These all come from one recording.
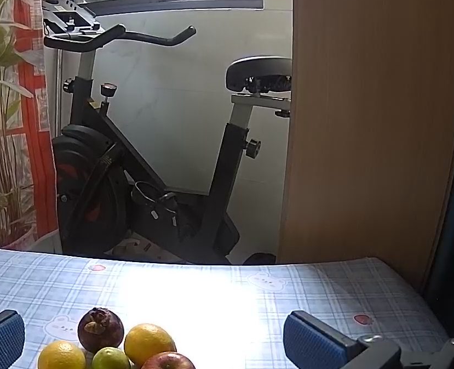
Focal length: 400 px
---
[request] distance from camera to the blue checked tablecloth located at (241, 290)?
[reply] From the viewpoint of this photo, the blue checked tablecloth located at (241, 290) is 25.1 inches away.
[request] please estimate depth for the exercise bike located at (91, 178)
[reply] The photo places the exercise bike located at (91, 178) at a depth of 54.2 inches.
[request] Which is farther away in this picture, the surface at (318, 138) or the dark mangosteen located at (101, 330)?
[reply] Seen from the camera, of the surface at (318, 138) and the dark mangosteen located at (101, 330) the further one is the surface at (318, 138).
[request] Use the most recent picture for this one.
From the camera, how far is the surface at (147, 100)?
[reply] In camera coordinates, the surface at (147, 100) has a depth of 62.3 inches.
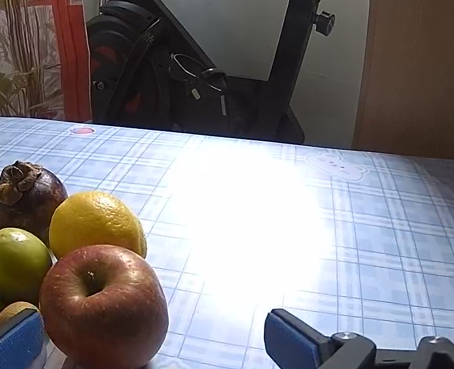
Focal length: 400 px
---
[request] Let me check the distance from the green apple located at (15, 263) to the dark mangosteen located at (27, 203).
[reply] Measured point to point, the green apple located at (15, 263) and the dark mangosteen located at (27, 203) are 2.1 inches apart.
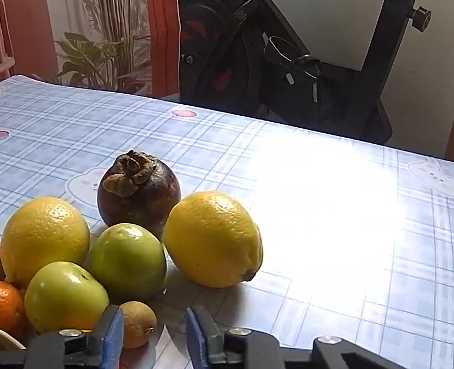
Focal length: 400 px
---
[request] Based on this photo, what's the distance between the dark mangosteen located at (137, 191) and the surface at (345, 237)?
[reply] The dark mangosteen located at (137, 191) and the surface at (345, 237) sit about 6.2 inches from each other.
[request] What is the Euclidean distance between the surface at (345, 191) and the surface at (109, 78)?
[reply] The surface at (109, 78) lies at a distance from the surface at (345, 191) of about 35.3 inches.
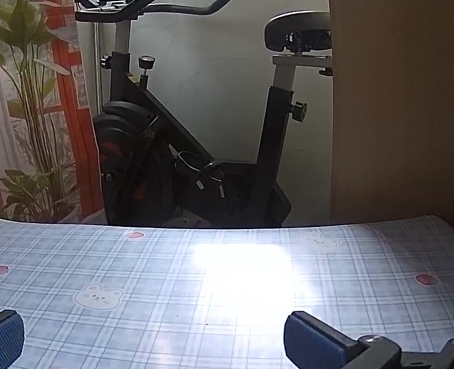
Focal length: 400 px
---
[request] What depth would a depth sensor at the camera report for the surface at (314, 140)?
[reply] Relative to the camera, the surface at (314, 140) sits at a depth of 57.0 inches.
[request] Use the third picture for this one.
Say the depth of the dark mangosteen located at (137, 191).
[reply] In camera coordinates, the dark mangosteen located at (137, 191) has a depth of 10.4 inches.
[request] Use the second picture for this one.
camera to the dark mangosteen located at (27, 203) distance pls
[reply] The depth of the dark mangosteen located at (27, 203) is 9.8 inches.
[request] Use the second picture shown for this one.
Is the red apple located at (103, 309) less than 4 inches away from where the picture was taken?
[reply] No
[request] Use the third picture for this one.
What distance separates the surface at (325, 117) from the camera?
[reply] Relative to the camera, the surface at (325, 117) sits at a depth of 40.7 inches.
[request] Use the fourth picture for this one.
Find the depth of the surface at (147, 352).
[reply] Looking through the camera, the surface at (147, 352) is about 15.8 inches away.
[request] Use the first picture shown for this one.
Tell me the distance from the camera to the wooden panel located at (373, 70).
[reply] The depth of the wooden panel located at (373, 70) is 26.0 inches.
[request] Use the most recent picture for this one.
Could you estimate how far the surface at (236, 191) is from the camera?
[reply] Along the camera's viewing axis, the surface at (236, 191) is 48.8 inches out.
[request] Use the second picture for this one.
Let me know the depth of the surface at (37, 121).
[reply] The distance from the camera to the surface at (37, 121) is 19.5 inches.
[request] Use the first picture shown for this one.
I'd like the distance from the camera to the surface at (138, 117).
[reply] From where the picture was taken, the surface at (138, 117) is about 63.4 inches away.
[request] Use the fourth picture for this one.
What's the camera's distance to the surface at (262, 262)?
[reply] The camera is separated from the surface at (262, 262) by 22.0 inches.
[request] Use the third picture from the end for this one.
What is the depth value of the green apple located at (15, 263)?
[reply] From the lens, the green apple located at (15, 263) is about 8.2 inches away.
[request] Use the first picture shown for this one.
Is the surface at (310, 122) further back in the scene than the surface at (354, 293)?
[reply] Yes
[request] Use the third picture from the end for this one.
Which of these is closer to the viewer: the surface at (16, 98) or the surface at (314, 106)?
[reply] Between the surface at (16, 98) and the surface at (314, 106), the one that comes first in depth is the surface at (16, 98).
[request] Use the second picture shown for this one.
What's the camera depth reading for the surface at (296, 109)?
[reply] Seen from the camera, the surface at (296, 109) lies at a depth of 52.3 inches.
